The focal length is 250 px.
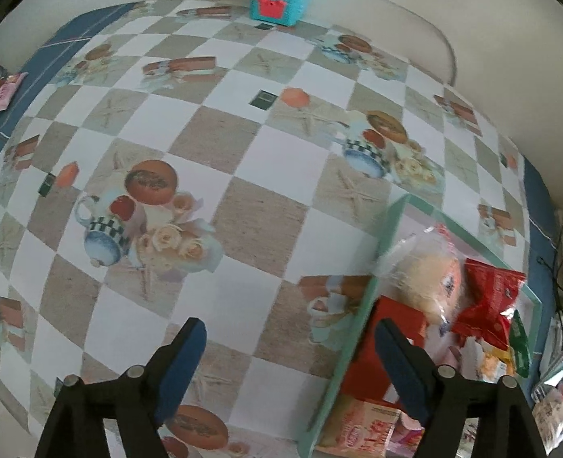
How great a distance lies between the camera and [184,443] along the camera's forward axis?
0.131 m

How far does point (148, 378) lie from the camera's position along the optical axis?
2.29 inches

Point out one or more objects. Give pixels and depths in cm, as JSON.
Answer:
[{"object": "checked tablecloth", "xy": [225, 227], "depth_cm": 18.6}, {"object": "red box", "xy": [364, 370], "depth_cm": 12.3}]

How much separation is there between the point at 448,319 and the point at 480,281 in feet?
0.228

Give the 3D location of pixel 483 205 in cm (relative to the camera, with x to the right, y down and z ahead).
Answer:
(25.9, -3.8, 24.1)

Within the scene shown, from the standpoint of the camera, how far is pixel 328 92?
9.55 inches

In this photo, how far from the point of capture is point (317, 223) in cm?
19.8

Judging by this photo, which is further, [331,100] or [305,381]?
[331,100]

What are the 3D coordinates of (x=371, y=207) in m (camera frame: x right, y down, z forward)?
(0.080, -0.020, 0.210)

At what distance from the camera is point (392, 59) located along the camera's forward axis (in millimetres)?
292

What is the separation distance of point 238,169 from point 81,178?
15.9cm

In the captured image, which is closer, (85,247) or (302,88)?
(85,247)

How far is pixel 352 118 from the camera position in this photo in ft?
0.777

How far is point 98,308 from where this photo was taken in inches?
5.98

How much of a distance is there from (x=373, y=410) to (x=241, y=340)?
10.8cm

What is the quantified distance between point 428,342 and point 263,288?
0.142 metres

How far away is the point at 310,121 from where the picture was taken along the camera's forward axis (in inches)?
8.91
